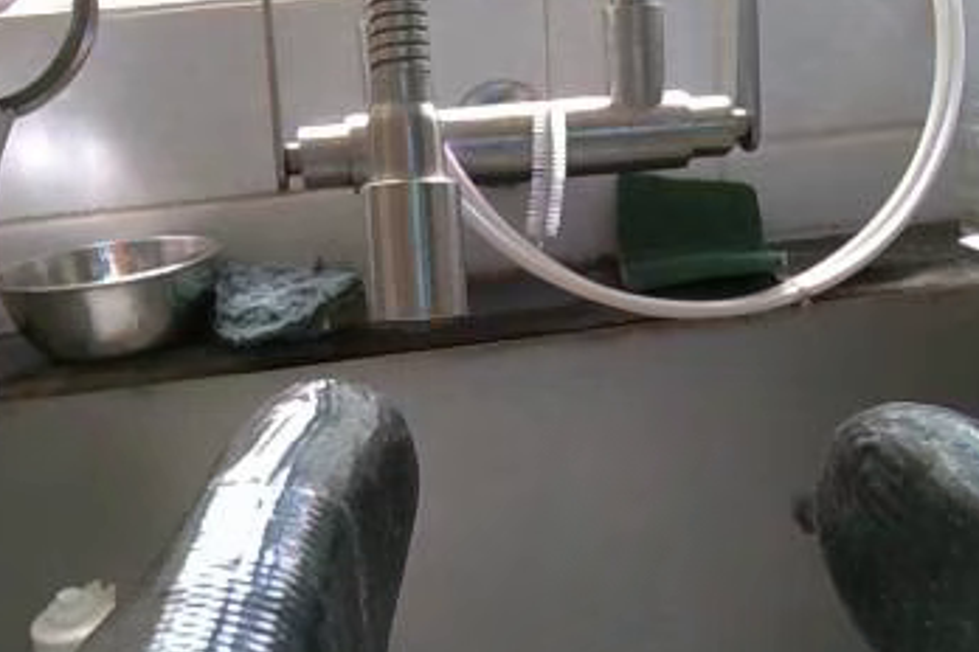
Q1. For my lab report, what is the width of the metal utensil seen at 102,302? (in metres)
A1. 0.075 metres

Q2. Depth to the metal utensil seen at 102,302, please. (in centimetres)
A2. 41.9 centimetres

